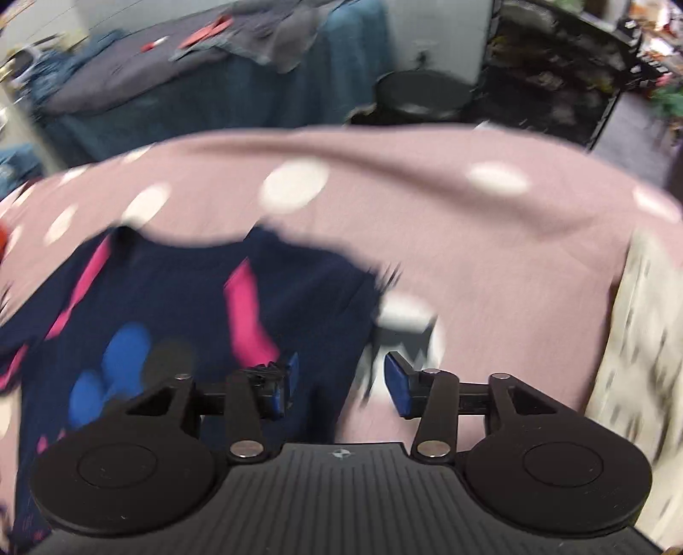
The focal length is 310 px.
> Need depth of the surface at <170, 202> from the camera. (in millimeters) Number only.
326
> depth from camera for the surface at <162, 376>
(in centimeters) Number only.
21.4
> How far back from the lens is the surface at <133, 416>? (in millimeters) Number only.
58
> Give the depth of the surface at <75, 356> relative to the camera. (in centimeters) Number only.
23.6
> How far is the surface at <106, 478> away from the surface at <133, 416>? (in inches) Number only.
0.9
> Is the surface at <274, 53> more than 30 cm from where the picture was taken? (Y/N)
Y
